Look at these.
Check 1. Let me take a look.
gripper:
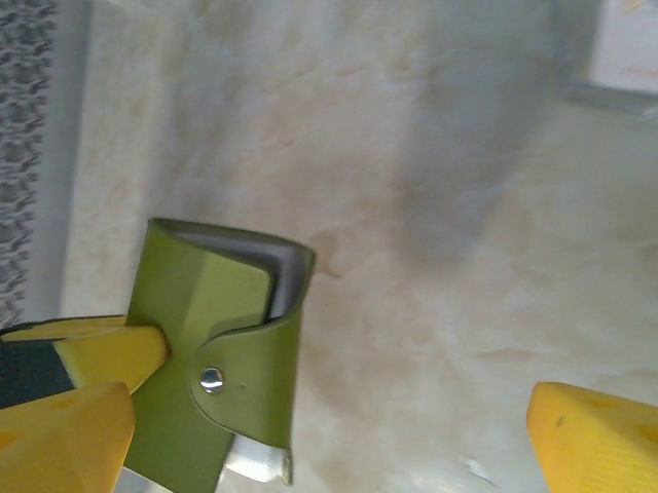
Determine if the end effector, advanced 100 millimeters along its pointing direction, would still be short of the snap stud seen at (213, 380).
No
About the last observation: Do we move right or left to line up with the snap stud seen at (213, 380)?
Left
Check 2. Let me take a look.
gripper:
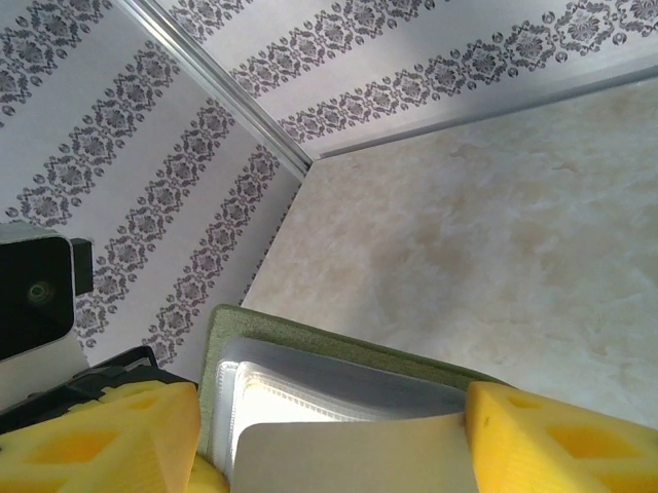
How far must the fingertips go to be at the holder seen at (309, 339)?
17 millimeters
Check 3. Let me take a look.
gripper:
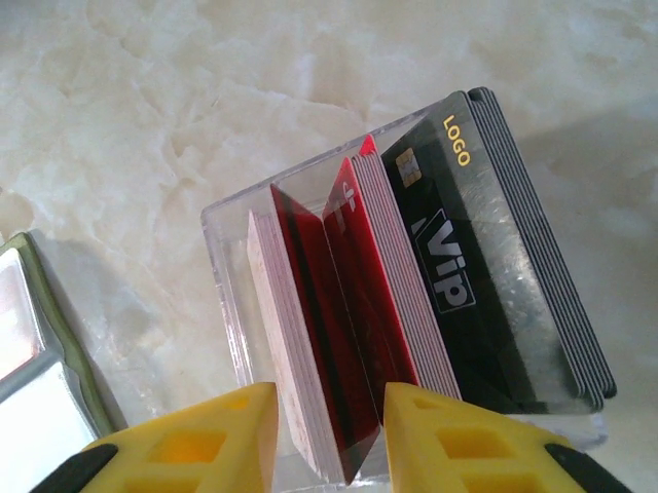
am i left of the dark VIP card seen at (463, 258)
Yes
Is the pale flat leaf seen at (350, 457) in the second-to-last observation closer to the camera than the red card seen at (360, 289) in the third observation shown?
Yes
